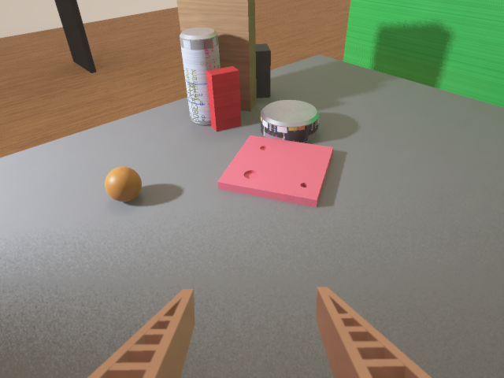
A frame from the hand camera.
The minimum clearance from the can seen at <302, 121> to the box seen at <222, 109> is 3.3 cm.
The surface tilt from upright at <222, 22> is 0°.
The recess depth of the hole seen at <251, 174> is 0.4 cm.
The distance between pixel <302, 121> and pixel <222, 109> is 12.1 cm.
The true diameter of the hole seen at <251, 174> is 1.9 cm.
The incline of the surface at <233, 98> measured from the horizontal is 90°.
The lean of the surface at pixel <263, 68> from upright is 0°.
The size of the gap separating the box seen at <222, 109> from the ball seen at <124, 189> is 16.3 cm.
